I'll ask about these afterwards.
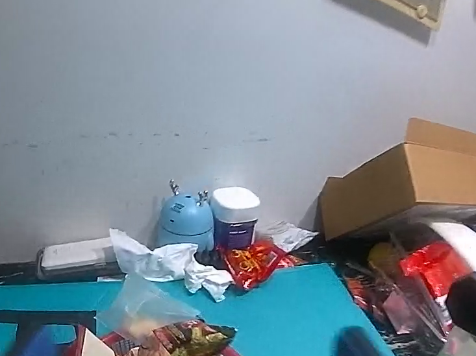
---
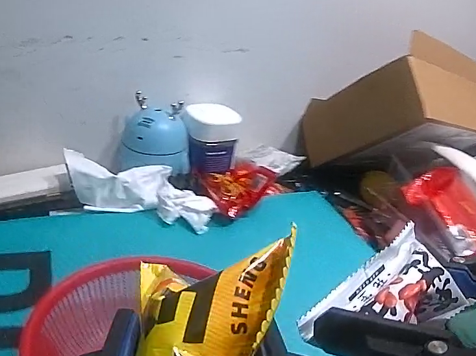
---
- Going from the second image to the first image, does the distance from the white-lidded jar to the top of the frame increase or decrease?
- increase
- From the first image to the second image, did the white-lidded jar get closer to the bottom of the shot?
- no
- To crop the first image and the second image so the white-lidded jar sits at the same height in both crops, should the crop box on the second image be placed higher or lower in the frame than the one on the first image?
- higher
